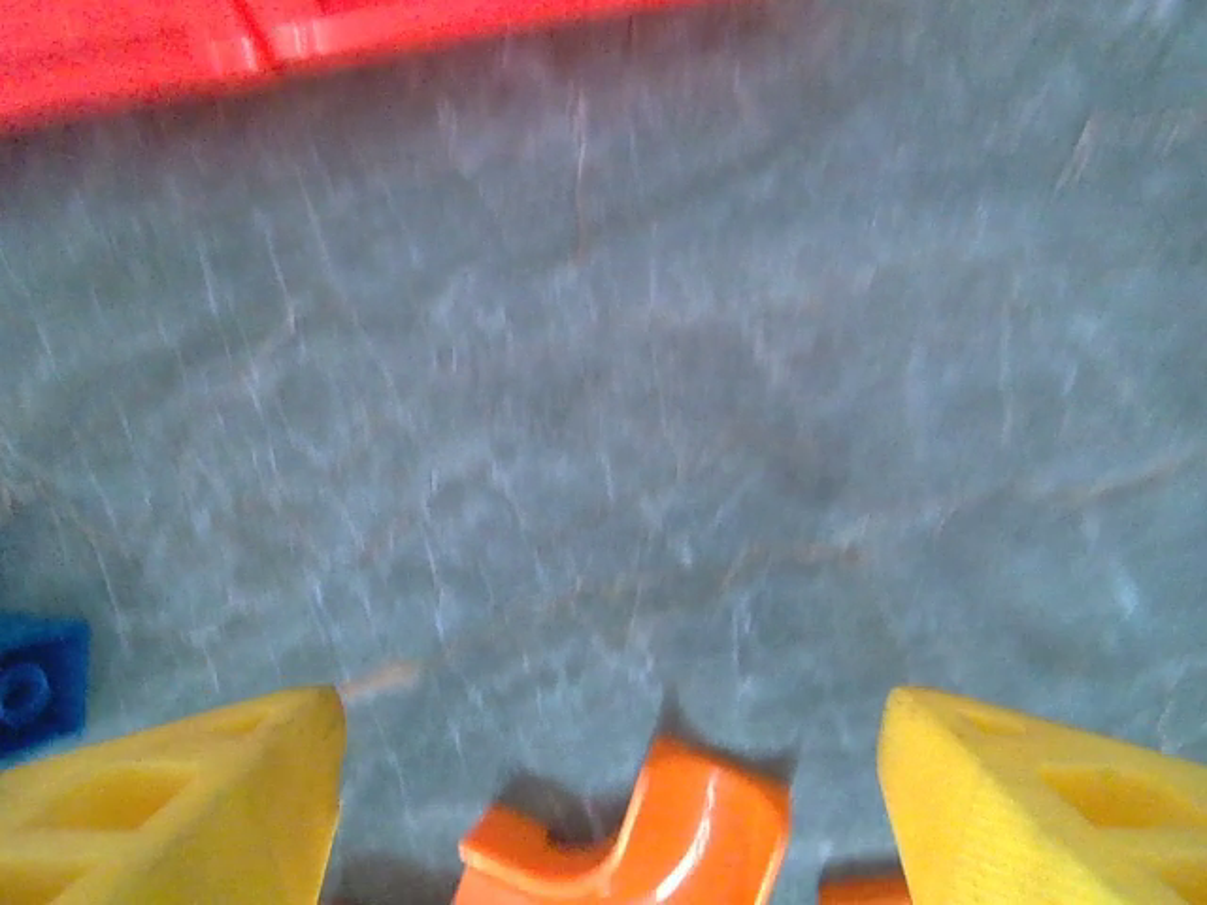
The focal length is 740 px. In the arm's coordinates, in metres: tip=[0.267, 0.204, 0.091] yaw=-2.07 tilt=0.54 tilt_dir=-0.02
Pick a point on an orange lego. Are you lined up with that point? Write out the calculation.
Orange lego: pixel (702, 838)
Where the gripper would land: (702, 610)
Offset right in the image ≈ 0.002 m
Offset up in the image ≈ -0.045 m
Image right, in the arm's axes = (cos(yaw), sin(yaw)) = (cos(-2.07), sin(-2.07)) = (-0.479, -0.878)
Image up, in the arm's axes = (-sin(yaw), cos(yaw)) = (0.878, -0.479)
Move = offset right × image right + offset up × image up = 0.002 × (-0.479, -0.878) + (-0.045) × (0.878, -0.479) = (-0.040, 0.020) m
New position = tip + move = (0.267, 0.204) + (-0.040, 0.020) = (0.227, 0.224) m
Length of the move = √((-0.040)² + 0.020²) = 0.045 m
Lined up (within 0.02 m)? 0.045 ≥ 0.02, so no
